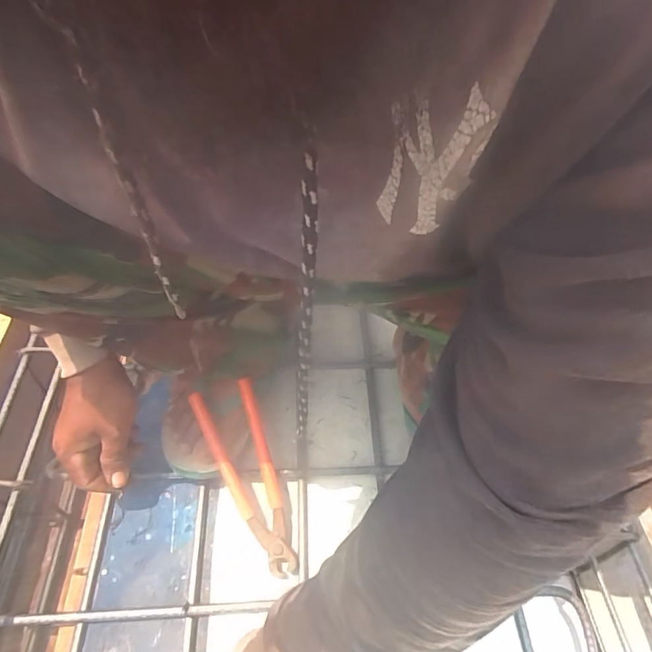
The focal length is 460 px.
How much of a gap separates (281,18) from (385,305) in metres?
0.286

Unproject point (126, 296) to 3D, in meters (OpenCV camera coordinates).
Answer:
(-0.151, -0.022, 0.348)

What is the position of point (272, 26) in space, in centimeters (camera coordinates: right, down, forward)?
(-2.0, -11.2, 17.2)

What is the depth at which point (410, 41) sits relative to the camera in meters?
0.150

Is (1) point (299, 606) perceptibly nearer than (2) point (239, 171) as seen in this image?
No

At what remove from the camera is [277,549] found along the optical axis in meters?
0.501

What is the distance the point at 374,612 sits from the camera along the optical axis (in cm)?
26.9

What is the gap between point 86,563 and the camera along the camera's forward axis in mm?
513

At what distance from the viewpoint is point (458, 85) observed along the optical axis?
14.6 centimetres

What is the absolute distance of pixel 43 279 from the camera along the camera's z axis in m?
0.298

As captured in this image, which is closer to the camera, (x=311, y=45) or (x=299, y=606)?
(x=311, y=45)

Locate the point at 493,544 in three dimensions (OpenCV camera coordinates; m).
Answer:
(0.081, 0.106, 0.223)

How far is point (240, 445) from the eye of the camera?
580 millimetres

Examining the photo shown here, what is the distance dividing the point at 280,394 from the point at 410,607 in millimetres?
426

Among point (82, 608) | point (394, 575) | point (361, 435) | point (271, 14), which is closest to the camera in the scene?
point (271, 14)

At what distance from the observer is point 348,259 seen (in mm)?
245

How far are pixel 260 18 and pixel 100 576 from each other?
546mm

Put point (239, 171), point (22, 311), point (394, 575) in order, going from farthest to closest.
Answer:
1. point (22, 311)
2. point (394, 575)
3. point (239, 171)

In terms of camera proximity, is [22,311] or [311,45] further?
[22,311]

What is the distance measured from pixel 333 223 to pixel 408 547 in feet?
0.603

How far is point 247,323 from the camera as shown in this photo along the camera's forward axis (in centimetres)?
57.0

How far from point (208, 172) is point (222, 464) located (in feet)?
1.256

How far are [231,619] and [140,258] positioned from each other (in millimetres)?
399
